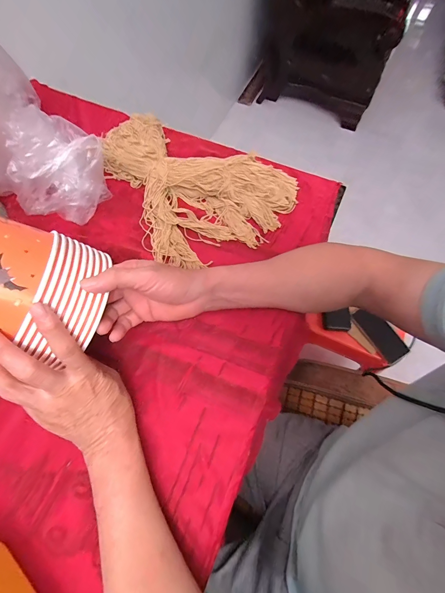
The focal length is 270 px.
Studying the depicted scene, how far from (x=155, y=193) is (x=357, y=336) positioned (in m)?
0.636

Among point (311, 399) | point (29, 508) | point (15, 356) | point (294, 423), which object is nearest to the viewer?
point (15, 356)

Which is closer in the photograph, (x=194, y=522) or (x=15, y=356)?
(x=15, y=356)

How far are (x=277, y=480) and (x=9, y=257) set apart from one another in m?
0.555

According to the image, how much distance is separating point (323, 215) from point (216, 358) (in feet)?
1.087

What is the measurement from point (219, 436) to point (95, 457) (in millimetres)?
149

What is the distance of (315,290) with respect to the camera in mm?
382

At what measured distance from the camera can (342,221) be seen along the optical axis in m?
1.560

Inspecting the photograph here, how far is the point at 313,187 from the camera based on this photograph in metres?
0.525

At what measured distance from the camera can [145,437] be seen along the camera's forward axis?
356mm

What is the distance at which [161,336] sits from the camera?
1.335 ft

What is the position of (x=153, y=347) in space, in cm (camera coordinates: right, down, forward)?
(-10.2, 7.6, 40.0)

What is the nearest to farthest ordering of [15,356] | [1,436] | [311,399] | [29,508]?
1. [15,356]
2. [29,508]
3. [1,436]
4. [311,399]

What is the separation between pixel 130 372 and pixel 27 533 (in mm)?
208

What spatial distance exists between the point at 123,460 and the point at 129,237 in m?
0.357

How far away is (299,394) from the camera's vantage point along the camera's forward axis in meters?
0.680

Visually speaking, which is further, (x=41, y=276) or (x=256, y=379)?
(x=256, y=379)

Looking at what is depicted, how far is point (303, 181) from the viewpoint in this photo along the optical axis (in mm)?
525

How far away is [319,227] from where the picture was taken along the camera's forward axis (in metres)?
0.496

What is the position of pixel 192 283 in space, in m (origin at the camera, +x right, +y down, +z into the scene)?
(-0.037, -0.016, 0.332)

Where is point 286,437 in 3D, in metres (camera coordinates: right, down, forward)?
(0.130, 0.287, 0.548)

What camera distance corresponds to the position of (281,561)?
0.440 meters

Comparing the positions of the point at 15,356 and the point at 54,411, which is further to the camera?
the point at 54,411
